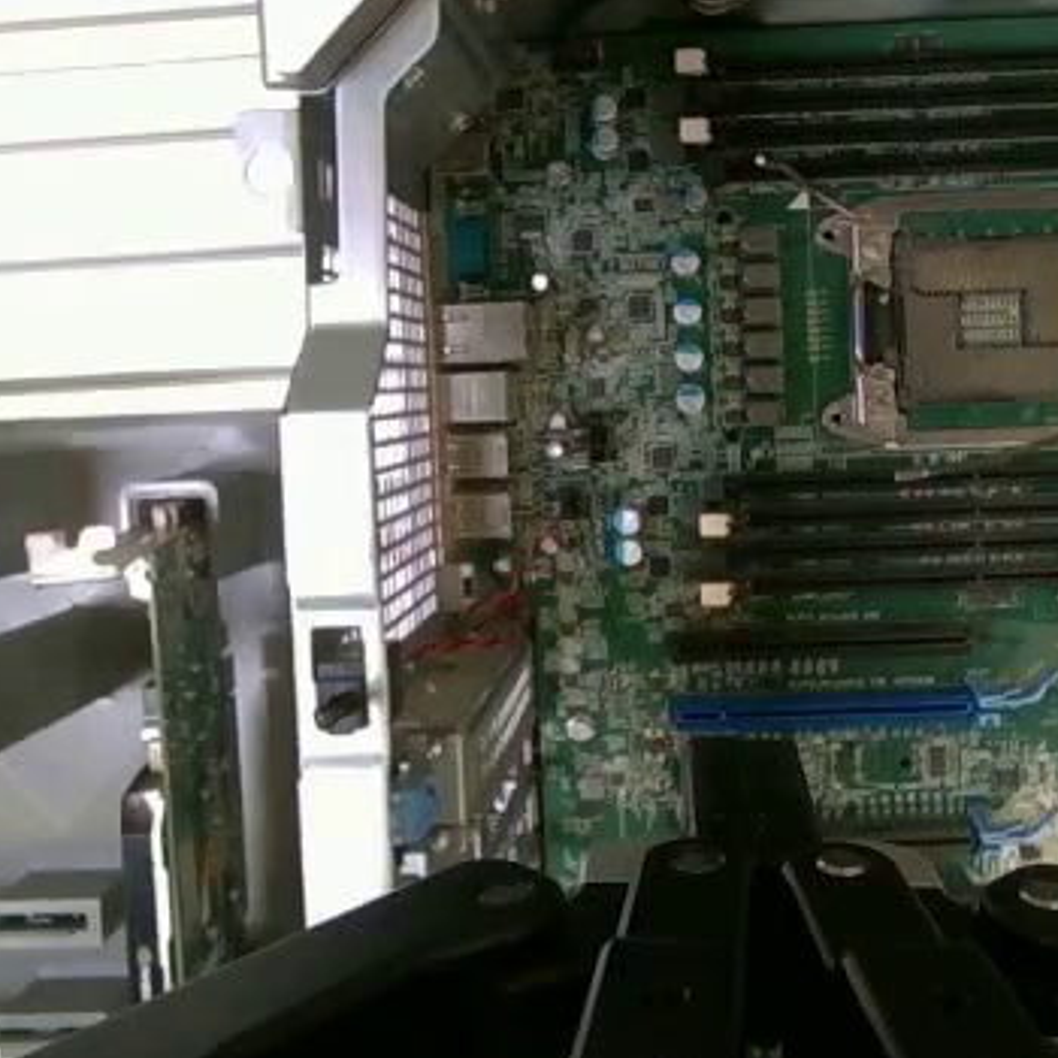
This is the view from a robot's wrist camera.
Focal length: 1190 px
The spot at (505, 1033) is 280 millimeters above the work surface.
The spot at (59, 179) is 0 millimeters above the work surface.
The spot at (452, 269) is 30 millimeters above the work surface.
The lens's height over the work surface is 374 millimeters.
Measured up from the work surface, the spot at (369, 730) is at 162 millimeters.
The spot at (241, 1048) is 298 millimeters above the work surface.
